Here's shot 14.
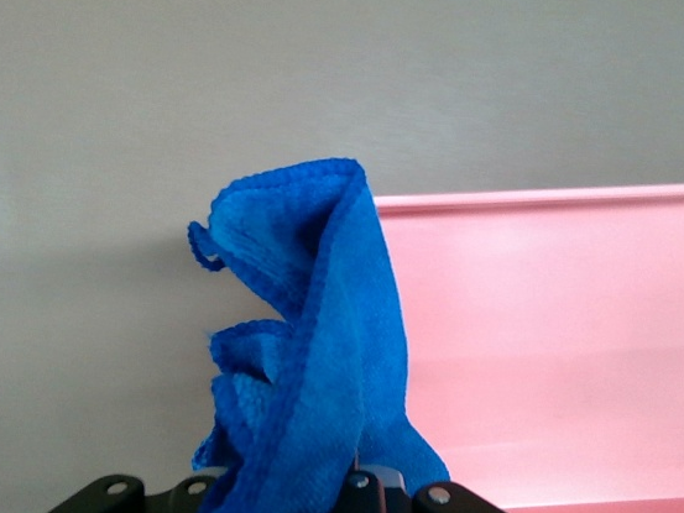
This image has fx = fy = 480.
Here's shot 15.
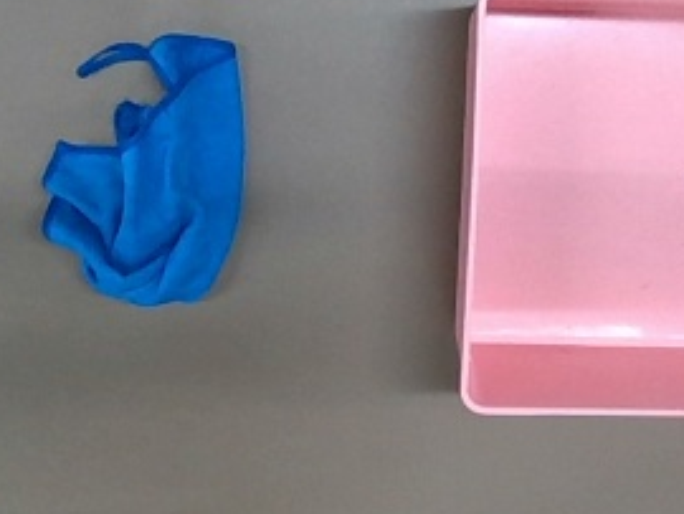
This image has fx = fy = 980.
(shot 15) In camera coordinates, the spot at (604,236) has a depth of 642 mm.
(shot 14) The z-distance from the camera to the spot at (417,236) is 311 mm.
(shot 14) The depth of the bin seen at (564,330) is 322 mm.
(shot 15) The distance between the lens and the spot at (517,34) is 612 mm.
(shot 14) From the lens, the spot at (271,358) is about 150 mm away.
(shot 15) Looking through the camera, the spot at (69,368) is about 664 mm away.
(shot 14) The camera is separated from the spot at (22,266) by 310 mm.
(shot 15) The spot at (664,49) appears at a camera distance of 614 mm.
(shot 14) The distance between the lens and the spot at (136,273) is 312 mm.
